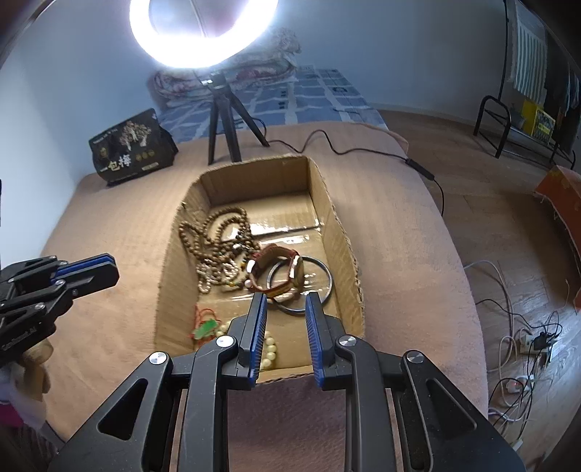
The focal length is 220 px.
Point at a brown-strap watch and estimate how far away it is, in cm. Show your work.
Position in the image: (265, 257)
Endpoints: (246, 270), (303, 270)
Size in the image = 303 - 246 = 57 px
Real size ≈ 6.0 cm
Distance = focal length × real size / size in the image = 220 × 6.0 / 57 = 23.2 cm
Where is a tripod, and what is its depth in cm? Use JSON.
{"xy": [224, 100], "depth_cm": 31.0}
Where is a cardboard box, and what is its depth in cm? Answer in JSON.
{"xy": [283, 194], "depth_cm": 32.9}
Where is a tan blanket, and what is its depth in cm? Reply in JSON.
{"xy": [287, 425], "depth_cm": 15.3}
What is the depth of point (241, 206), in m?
0.323
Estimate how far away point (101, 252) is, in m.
0.320
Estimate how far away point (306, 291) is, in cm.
23.1
